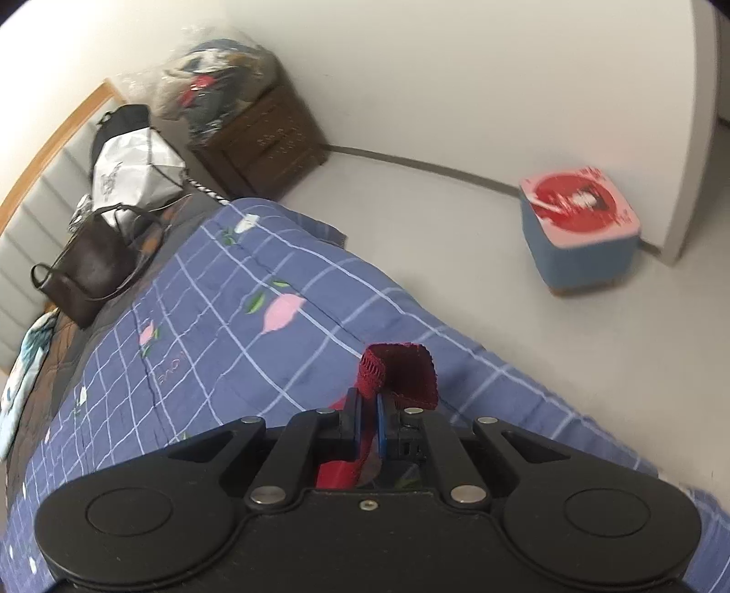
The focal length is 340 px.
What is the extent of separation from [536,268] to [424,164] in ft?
2.251

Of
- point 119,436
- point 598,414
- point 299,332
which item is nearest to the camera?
point 299,332

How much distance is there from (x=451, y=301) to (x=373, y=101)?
2.828ft

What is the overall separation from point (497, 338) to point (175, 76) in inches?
62.20

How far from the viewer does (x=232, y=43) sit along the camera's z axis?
109.3 centimetres

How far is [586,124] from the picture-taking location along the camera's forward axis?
0.642m

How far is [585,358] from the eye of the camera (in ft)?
2.332

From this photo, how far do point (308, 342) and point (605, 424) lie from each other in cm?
70.4

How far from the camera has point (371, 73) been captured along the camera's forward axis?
1.025m

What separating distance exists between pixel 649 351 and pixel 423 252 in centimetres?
75.1

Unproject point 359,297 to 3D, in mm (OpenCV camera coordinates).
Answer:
(-10, -17, 329)

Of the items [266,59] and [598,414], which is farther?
[266,59]

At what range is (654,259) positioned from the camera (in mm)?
734

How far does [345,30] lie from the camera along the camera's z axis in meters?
0.890

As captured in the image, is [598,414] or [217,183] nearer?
[598,414]

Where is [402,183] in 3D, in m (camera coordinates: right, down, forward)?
(0.132, -0.538, 1.323)

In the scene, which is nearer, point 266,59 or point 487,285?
point 487,285

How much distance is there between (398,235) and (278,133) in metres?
0.838

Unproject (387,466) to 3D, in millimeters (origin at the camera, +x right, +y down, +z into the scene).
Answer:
(13, 111, 232)

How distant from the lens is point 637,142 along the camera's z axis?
55.6 centimetres

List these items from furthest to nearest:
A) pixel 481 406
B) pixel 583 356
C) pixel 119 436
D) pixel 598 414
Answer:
pixel 583 356
pixel 598 414
pixel 119 436
pixel 481 406

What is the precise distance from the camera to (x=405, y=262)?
1.097 metres

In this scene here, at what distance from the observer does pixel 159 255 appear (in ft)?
2.254
